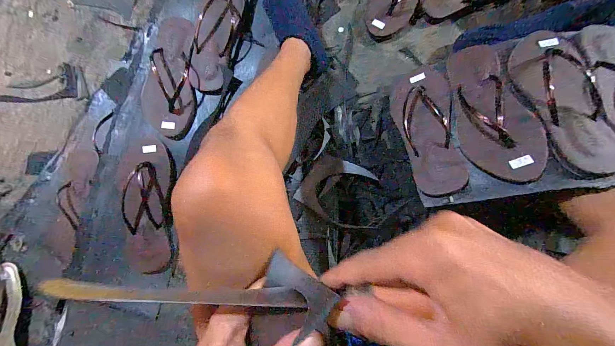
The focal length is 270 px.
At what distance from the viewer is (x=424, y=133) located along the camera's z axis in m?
0.431

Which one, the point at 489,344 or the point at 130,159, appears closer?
the point at 489,344

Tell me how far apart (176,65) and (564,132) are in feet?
2.072

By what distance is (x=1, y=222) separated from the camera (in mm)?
548

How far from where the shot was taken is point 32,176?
0.542 m

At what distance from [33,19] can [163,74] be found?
397 millimetres

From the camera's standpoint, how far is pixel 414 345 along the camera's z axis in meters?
0.135

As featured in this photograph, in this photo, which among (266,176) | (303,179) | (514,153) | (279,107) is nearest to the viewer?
(266,176)

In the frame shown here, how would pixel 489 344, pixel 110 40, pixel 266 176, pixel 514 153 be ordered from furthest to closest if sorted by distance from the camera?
pixel 110 40 → pixel 514 153 → pixel 266 176 → pixel 489 344

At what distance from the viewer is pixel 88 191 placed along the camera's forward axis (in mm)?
518

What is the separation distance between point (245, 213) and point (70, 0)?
0.766 meters

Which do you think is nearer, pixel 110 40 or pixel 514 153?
pixel 514 153

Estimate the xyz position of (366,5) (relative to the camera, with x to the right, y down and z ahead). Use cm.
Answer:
(11.9, -33.9, 54.1)

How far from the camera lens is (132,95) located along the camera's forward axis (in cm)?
52.8

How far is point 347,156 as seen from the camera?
1.625ft

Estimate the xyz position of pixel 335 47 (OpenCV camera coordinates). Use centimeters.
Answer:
(5.7, -25.4, 54.2)

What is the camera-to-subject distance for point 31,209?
0.543 meters

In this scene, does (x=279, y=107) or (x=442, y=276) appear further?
(x=279, y=107)

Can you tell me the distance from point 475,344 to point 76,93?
30.62 inches

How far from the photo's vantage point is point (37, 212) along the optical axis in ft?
1.775

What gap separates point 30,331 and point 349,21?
2.871ft

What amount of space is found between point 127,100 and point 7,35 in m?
0.362

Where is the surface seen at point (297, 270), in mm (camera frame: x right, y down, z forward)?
(-7, 70, 191)
